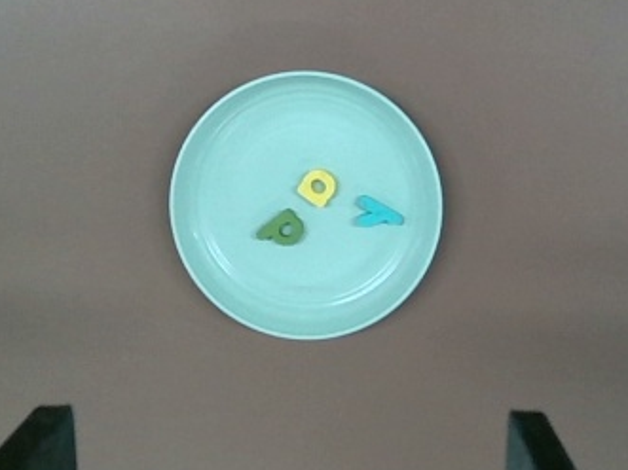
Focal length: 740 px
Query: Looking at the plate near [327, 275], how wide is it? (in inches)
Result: approximately 7.8 inches
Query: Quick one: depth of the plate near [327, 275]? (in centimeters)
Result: approximately 56.0 centimeters
